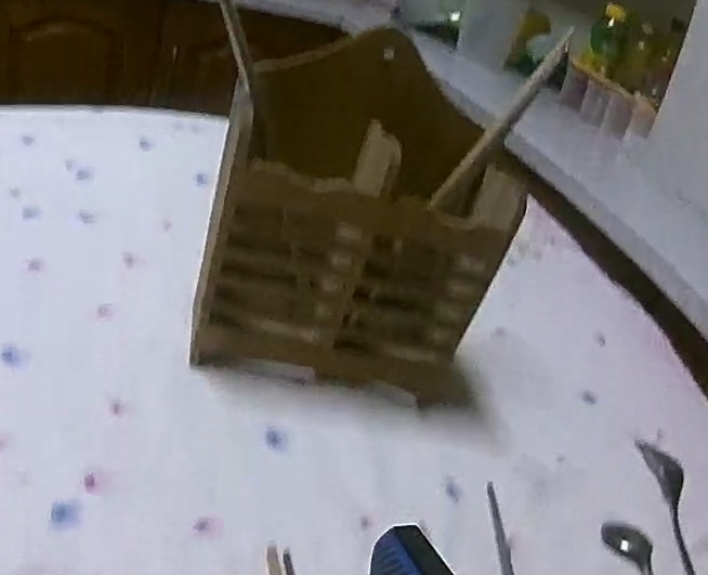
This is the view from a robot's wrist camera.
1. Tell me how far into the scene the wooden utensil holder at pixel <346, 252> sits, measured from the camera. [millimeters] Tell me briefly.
From the lens, the wooden utensil holder at pixel <346, 252> is about 322 mm away.
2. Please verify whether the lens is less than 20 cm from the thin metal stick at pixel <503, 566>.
No
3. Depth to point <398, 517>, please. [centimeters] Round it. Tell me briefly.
Seen from the camera, point <398, 517> lies at a depth of 30 cm.
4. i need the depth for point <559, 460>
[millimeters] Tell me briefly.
The range from the camera to point <559, 460> is 388 mm.
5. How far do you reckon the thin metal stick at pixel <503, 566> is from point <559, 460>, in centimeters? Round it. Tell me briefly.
The Euclidean distance from the thin metal stick at pixel <503, 566> to point <559, 460> measures 10 cm.
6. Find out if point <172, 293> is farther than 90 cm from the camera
No
